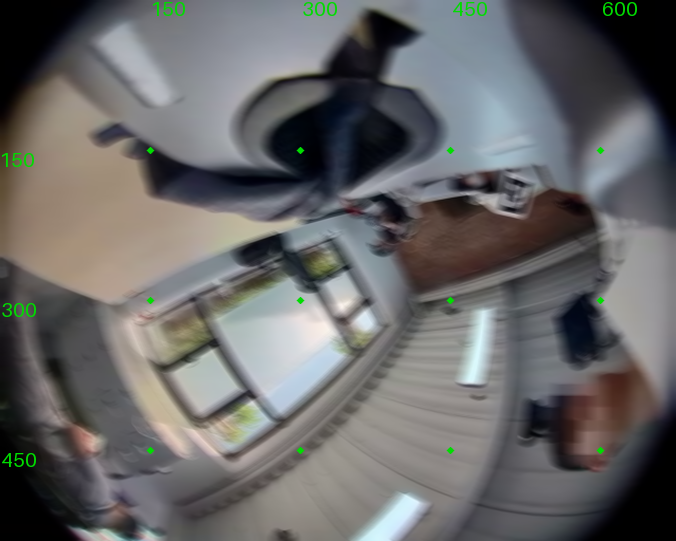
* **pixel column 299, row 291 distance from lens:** 8.4 ft
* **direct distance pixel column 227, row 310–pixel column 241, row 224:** 6.1 ft
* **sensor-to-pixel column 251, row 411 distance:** 5.2 ft
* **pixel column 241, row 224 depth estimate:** 1.8 ft
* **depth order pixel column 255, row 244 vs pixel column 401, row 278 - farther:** pixel column 401, row 278
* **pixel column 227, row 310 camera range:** 6.3 ft
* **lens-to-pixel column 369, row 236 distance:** 10.9 ft
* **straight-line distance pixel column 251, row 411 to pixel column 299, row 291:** 6.3 ft
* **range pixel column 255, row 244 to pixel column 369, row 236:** 8.1 ft
